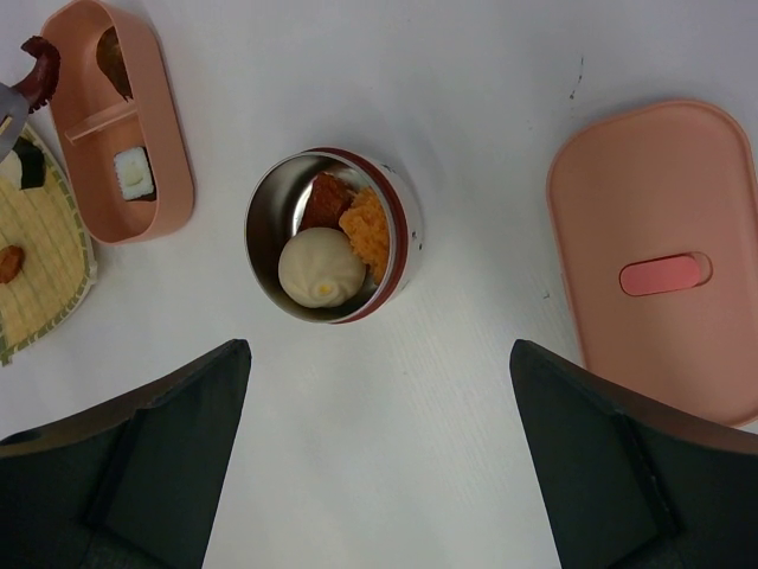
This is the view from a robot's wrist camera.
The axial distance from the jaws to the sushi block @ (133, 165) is 24.4 cm.
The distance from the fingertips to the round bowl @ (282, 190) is 20.1 cm.
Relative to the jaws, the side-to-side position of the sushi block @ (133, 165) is 20.5 cm left.
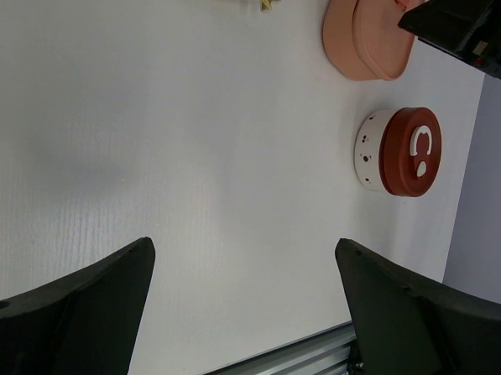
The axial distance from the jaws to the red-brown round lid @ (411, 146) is 23.3 cm.
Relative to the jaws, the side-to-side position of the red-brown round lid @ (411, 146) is 19.8 cm right.
